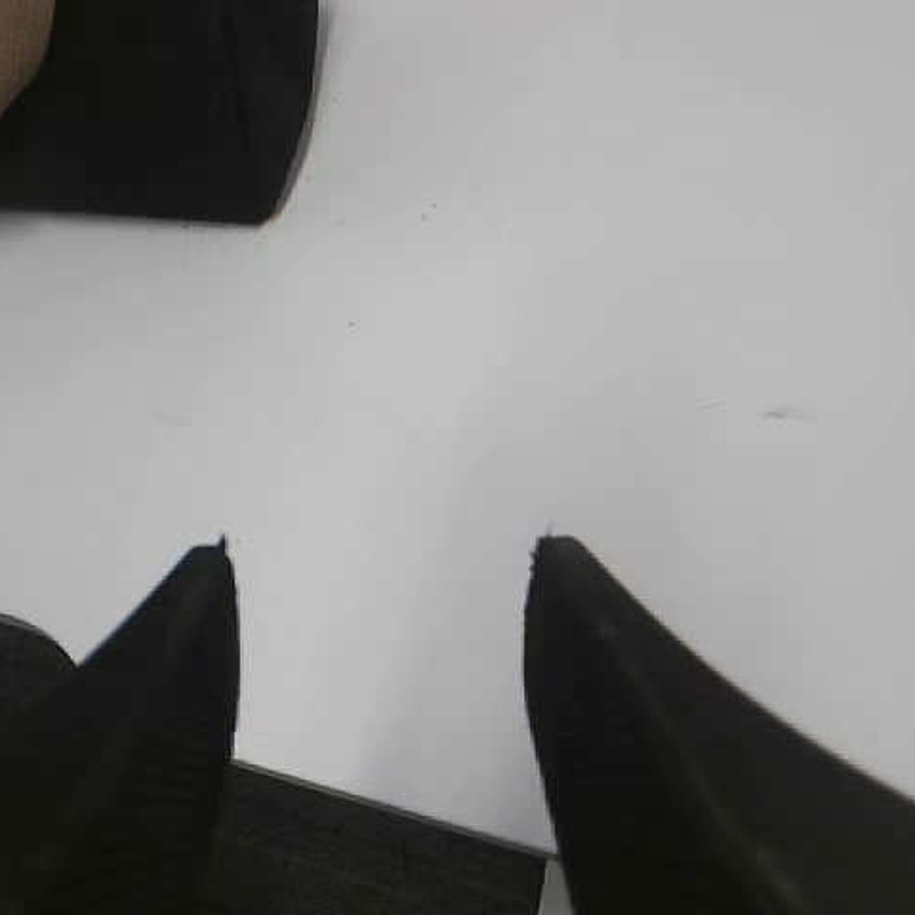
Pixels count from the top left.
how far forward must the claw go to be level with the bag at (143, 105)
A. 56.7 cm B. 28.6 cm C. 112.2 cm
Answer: B
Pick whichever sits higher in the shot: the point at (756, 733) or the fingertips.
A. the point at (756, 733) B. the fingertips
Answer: B
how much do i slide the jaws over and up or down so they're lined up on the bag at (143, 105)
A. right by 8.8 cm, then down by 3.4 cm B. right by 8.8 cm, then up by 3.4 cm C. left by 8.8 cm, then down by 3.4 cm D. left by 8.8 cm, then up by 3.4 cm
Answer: D
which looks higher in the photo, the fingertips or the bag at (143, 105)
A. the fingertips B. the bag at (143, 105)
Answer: B
